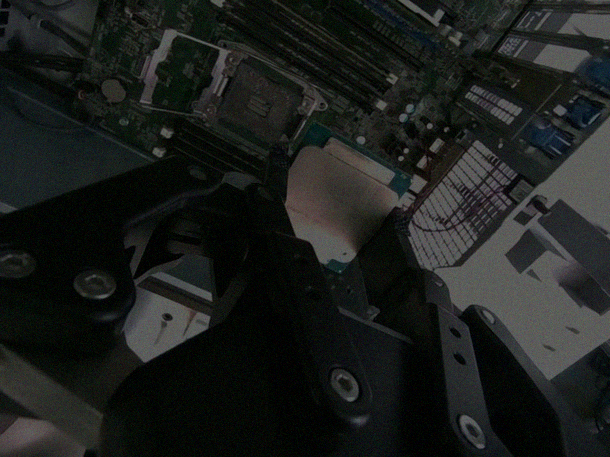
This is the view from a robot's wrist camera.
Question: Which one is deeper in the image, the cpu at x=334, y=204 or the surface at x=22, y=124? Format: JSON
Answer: {"estimate": "surface at x=22, y=124"}

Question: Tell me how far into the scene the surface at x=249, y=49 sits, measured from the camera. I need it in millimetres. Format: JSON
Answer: {"estimate_mm": 305}

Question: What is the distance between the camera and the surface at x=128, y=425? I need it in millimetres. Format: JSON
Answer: {"estimate_mm": 52}

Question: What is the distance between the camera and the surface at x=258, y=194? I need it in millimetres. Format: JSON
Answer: {"estimate_mm": 108}

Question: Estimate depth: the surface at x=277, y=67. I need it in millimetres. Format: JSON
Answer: {"estimate_mm": 310}

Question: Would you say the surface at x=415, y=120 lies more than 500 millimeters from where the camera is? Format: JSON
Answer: {"estimate": false}

